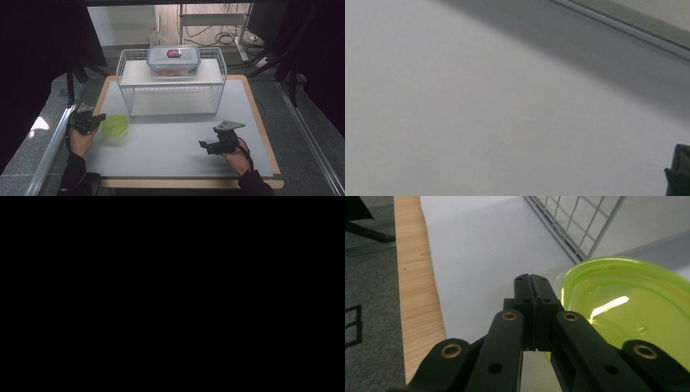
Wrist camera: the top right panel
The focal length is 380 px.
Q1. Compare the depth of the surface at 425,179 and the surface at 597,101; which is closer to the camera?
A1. the surface at 425,179

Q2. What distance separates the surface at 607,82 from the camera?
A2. 20.3 cm

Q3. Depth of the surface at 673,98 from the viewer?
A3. 19.6 cm

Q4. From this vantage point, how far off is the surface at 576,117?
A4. 18.9 cm

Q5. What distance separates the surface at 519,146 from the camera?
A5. 17.7 cm

